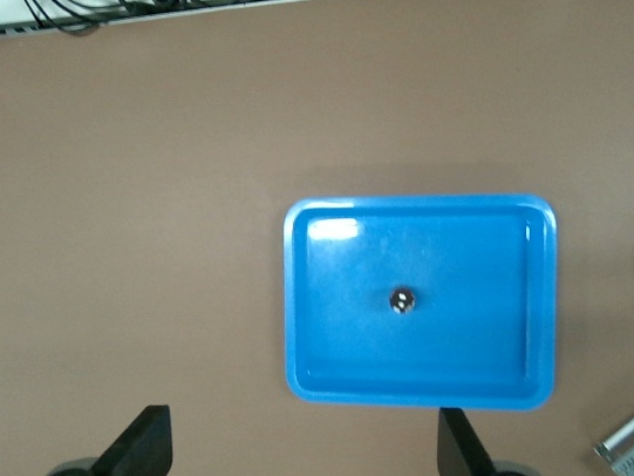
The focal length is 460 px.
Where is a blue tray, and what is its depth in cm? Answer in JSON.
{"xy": [305, 314], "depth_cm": 61.3}
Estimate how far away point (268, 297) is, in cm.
62.3
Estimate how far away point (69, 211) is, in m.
0.656
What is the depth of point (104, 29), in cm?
63.6
